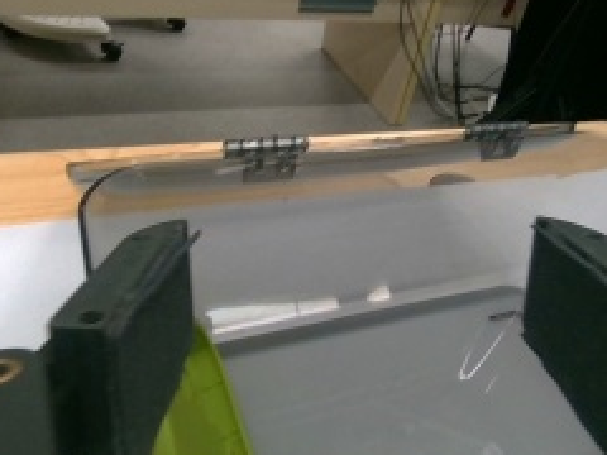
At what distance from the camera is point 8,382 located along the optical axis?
0.06m

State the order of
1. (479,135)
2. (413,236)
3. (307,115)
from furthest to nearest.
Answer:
(307,115) > (413,236) > (479,135)

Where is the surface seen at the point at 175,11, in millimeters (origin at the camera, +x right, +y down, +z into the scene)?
(-304, -516, 1302)

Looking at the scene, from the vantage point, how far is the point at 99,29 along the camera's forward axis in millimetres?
1719

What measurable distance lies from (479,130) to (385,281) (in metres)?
0.10

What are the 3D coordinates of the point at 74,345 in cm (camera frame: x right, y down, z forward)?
(-2.7, 1.4, 6.6)

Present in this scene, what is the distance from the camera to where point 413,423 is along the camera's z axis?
230 mm

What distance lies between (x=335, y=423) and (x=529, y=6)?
4.379ft

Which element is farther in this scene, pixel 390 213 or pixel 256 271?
pixel 390 213

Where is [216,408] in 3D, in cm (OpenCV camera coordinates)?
(-3.4, 7.1, 21.6)

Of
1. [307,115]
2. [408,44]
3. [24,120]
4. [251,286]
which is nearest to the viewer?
[251,286]

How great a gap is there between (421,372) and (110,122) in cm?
144.1

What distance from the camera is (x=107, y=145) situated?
1.43 meters

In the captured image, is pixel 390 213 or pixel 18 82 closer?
pixel 390 213

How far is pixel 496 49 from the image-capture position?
222.8 cm

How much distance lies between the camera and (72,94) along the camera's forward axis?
1.59 metres

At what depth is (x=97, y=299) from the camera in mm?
72

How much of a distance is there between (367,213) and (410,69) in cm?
138.8

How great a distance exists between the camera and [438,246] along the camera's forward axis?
318 millimetres

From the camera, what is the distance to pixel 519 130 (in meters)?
0.23

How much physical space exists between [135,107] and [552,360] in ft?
5.37

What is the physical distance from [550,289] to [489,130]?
0.477 ft
